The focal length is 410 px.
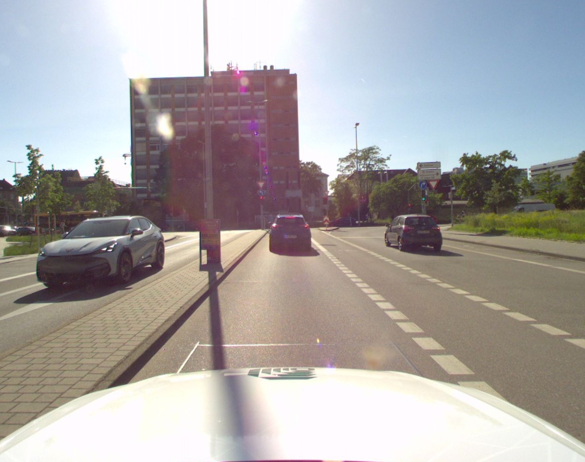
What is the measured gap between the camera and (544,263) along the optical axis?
12749 millimetres

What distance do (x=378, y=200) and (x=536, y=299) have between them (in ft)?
210

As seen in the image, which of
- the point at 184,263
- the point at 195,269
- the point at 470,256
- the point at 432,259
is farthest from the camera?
the point at 470,256

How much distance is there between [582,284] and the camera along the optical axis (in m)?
9.21

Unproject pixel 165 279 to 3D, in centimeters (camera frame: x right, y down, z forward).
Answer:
(-278, 104, 883)

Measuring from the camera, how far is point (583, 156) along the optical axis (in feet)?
239

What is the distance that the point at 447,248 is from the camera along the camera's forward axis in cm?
1819

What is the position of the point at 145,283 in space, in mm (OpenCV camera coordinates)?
(-3102, 1072, 8515)

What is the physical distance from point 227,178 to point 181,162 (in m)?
8.96

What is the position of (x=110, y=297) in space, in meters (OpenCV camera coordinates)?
(-3.48, 1.24, 7.68)

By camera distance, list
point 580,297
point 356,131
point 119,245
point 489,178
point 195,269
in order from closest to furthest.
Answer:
point 580,297
point 119,245
point 195,269
point 356,131
point 489,178

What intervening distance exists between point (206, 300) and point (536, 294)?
620 cm

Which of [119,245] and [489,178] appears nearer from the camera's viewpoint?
[119,245]

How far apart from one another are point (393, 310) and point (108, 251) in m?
6.43

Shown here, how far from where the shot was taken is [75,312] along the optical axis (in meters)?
6.55

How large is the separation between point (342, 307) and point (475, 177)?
72.4 meters

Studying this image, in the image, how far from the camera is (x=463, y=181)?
73.1 m

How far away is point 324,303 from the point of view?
7189mm

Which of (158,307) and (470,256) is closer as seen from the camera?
(158,307)

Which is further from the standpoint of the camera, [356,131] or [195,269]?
[356,131]

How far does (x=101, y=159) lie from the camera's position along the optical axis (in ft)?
94.3

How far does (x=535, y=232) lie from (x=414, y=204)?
46.2 m

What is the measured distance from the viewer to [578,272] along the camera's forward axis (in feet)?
35.5
